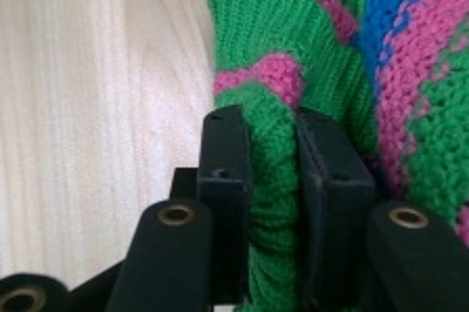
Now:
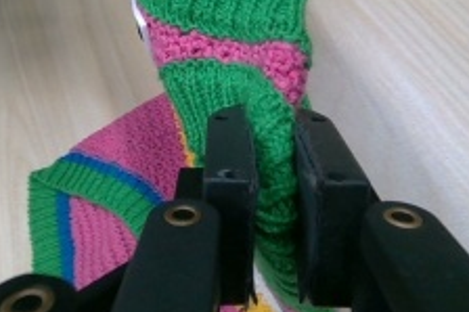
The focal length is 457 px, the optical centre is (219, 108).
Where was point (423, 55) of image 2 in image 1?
out of view
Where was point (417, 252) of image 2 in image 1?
on the gripper
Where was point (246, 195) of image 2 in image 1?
on the gripper
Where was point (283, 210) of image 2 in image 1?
on the gripper
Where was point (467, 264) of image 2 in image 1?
on the gripper
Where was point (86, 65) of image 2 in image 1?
out of view
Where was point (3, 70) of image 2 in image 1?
out of view
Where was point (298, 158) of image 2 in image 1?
on the gripper
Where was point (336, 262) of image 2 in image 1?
on the gripper
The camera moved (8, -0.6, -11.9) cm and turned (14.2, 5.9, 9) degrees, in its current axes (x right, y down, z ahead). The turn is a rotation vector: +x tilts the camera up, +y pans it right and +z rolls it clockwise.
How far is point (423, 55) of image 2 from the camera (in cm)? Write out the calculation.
Match in image 1: out of view, so can't triangulate
Depth by eye: about 23.8 cm
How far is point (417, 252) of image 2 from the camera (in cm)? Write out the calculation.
Match in image 1: it moves with the camera, so can't triangulate
Depth by eye: about 6.0 cm
